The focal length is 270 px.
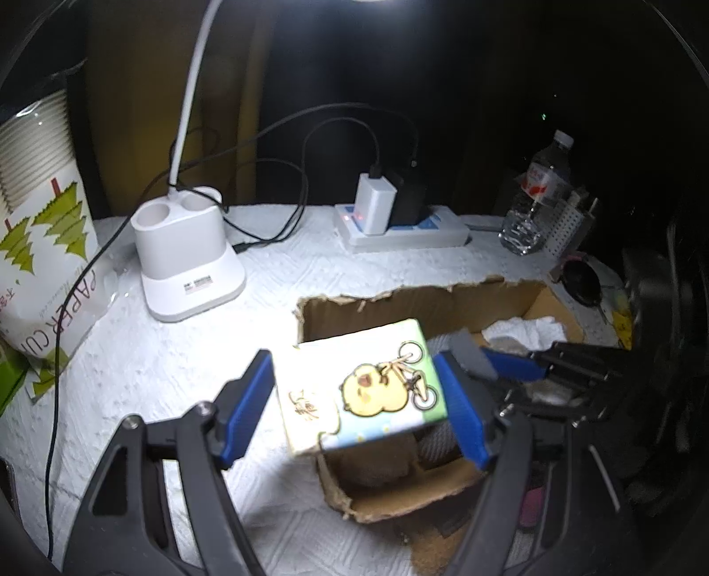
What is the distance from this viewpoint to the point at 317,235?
32.9 centimetres

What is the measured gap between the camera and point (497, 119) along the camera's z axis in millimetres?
736

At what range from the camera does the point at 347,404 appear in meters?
0.094

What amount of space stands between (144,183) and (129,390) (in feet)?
0.921

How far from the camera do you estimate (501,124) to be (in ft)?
2.478

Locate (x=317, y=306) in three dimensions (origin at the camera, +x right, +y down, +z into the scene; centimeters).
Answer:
(-2.3, 1.3, 17.1)

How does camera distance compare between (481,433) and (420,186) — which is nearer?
(481,433)

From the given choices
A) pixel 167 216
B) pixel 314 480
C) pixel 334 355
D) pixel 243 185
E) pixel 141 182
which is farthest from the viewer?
pixel 243 185

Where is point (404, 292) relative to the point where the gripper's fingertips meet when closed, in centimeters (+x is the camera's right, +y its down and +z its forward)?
(3.6, -3.0, 5.8)

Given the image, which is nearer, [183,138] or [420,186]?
[183,138]

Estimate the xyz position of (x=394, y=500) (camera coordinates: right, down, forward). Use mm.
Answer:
(22, 113, 109)

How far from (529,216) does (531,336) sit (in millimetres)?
254

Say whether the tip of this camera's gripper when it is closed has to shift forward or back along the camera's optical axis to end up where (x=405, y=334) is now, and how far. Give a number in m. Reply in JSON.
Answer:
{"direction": "back", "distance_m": 0.019}

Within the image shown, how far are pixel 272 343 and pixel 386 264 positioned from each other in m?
0.163

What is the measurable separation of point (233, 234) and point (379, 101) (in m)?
0.391

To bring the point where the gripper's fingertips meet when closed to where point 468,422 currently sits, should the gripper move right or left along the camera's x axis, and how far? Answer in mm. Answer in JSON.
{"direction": "right", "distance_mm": 38}

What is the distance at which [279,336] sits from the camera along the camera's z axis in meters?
0.222

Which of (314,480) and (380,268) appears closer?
(314,480)

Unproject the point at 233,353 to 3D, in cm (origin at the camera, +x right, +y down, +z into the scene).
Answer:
(-9.6, 5.5, 20.0)

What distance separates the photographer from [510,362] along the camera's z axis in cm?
16.8

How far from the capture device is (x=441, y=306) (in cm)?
21.2

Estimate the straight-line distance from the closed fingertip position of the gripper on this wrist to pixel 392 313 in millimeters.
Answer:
77

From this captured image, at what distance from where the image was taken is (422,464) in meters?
0.161

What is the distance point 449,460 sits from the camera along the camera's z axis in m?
0.166

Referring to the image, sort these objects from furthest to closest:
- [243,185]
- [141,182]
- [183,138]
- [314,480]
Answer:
[243,185] → [141,182] → [183,138] → [314,480]

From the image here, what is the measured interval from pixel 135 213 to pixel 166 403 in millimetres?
167

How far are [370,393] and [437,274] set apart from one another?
25.1cm
